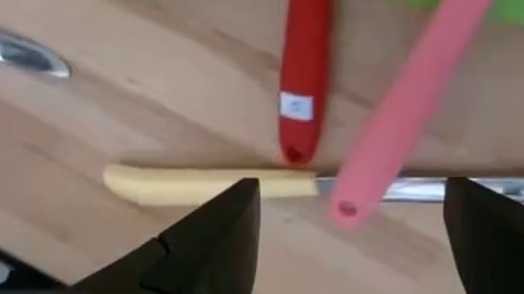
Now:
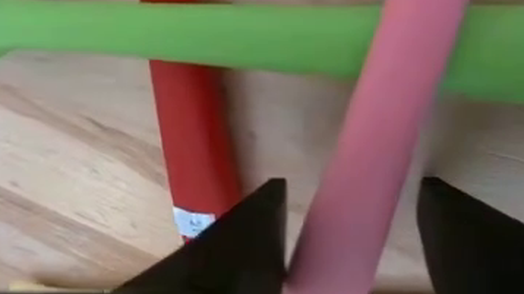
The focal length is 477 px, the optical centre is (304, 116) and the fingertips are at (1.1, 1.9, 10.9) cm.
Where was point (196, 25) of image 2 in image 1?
out of view
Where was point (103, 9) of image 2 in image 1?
out of view
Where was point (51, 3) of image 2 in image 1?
out of view
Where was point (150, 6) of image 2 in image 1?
out of view
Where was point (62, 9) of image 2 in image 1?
out of view
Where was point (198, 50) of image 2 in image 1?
out of view
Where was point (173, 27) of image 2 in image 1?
out of view
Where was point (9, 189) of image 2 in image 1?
[124, 85]
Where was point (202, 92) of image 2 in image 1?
[322, 13]
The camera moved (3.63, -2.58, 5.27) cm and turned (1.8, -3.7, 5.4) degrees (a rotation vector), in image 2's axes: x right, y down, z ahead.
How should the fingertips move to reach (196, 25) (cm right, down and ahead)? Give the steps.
Same point in image 1: out of view, so can't triangulate
Estimated depth ≈ 9.0 cm
Right of the camera = (x - centre x) * depth / focal length = (196 - 304) * 9.0 / 477 = -2.0 cm
Down from the camera = (y - centre y) * depth / focal length = (25 - 116) * 9.0 / 477 = -1.7 cm
Offset = (right, down, depth) - fingertips = (-2.0, -1.7, 9.0) - (1.1, 1.9, 10.9) = (-3.1, -3.6, -1.9) cm
Between the fingers? no
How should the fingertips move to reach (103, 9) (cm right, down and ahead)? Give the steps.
Same point in image 1: out of view, so can't triangulate
Estimated depth ≈ 9.2 cm
Right of the camera = (x - centre x) * depth / focal length = (103 - 304) * 9.2 / 477 = -3.9 cm
Down from the camera = (y - centre y) * depth / focal length = (9 - 116) * 9.2 / 477 = -2.1 cm
Offset = (right, down, depth) - fingertips = (-3.9, -2.1, 9.2) - (1.1, 1.9, 10.9) = (-5.0, -4.0, -1.7) cm
Between the fingers? no
